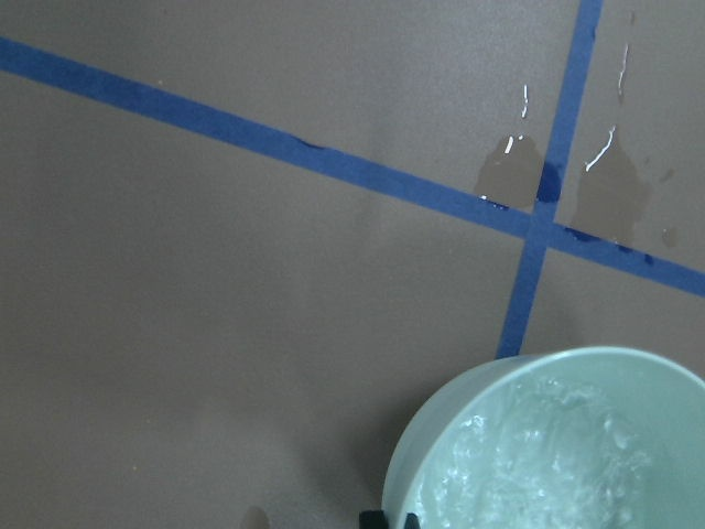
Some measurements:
Looking at pixel (582, 505) and pixel (91, 207), what sits nearer the lens is pixel (91, 207).
The distance from the camera to pixel (185, 496) is 17.2 centimeters.
The distance between the lens and pixel (216, 164) is 17.3 centimeters.
In this image, the depth of pixel (425, 339) is roughly 18.9 centimeters.
